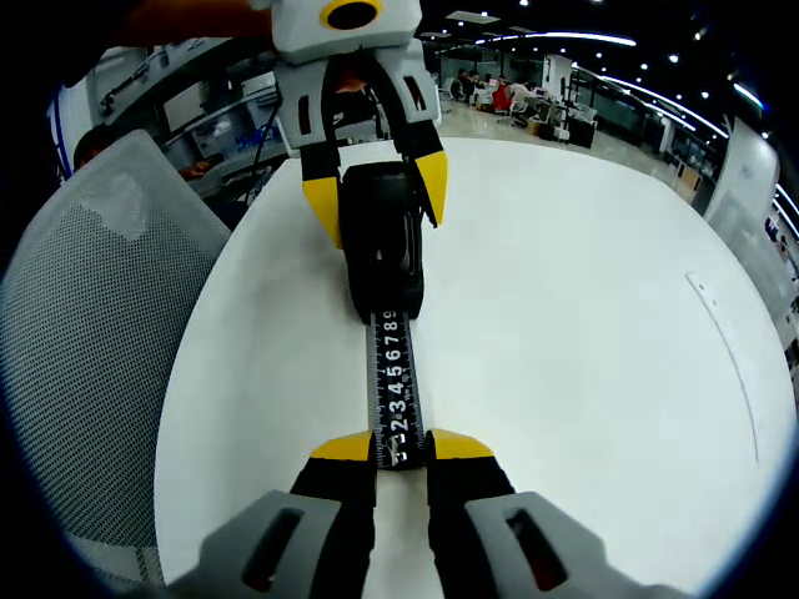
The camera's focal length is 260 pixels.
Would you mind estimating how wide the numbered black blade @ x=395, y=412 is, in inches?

Something like 0.9 in.

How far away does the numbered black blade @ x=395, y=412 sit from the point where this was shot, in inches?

Approximately 4.7 in.

